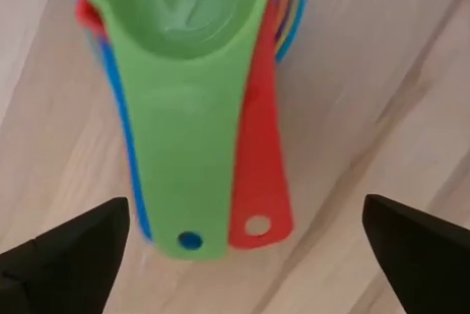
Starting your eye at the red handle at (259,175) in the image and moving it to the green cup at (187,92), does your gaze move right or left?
Left

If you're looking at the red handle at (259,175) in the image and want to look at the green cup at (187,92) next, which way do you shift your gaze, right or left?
Left

